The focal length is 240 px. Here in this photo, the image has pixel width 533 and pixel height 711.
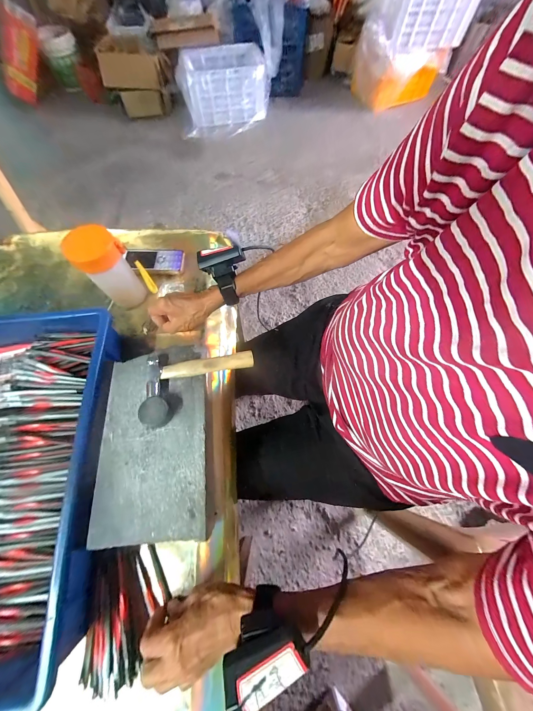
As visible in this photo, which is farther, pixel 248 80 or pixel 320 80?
pixel 320 80

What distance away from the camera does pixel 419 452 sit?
0.745 ft

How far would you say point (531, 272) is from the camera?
131 mm

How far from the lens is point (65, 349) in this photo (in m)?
0.37

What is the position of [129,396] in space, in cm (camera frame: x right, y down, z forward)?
(-19.2, 5.8, 33.5)

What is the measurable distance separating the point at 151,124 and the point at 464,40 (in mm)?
2189

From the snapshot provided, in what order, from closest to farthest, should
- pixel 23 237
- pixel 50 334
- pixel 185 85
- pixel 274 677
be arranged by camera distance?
1. pixel 274 677
2. pixel 50 334
3. pixel 23 237
4. pixel 185 85

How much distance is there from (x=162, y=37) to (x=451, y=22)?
1692 mm

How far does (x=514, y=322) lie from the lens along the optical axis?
13.9 cm

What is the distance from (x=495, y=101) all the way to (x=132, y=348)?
0.47 metres

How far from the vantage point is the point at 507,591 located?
16.2cm

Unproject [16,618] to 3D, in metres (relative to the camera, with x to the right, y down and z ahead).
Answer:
(-0.268, 0.282, 0.256)

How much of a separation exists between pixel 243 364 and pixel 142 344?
0.20 meters

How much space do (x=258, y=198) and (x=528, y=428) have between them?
61.61 inches

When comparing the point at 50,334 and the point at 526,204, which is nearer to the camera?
the point at 526,204

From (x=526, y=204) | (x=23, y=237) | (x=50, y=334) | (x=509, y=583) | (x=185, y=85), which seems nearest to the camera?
(x=526, y=204)

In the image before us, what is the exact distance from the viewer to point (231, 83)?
1.47 m

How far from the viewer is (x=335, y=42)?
1.68m

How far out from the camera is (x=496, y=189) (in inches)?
5.47

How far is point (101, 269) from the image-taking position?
1.158ft

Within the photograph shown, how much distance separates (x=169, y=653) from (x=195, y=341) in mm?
375

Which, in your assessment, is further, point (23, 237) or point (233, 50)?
point (233, 50)

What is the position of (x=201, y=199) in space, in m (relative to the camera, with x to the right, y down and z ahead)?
(-0.368, -0.888, 1.353)
